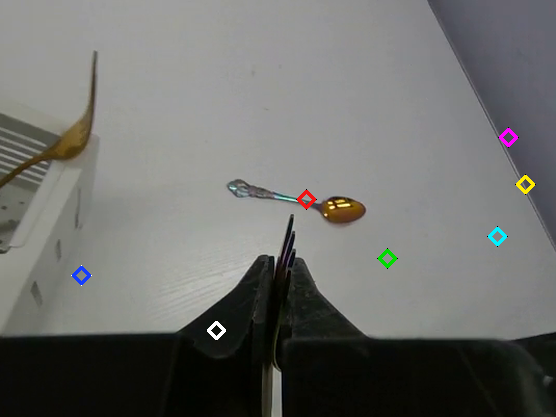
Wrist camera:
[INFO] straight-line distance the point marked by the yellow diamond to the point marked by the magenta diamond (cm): 9.5
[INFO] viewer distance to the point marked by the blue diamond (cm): 34.2
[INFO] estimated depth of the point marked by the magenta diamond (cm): 76.0
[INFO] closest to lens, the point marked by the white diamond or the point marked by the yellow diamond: point marked by the white diamond
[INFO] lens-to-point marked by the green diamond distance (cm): 49.6
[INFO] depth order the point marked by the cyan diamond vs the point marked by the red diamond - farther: point marked by the cyan diamond
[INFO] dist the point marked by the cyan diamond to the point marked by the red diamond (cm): 34.3
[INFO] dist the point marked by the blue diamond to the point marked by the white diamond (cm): 30.2
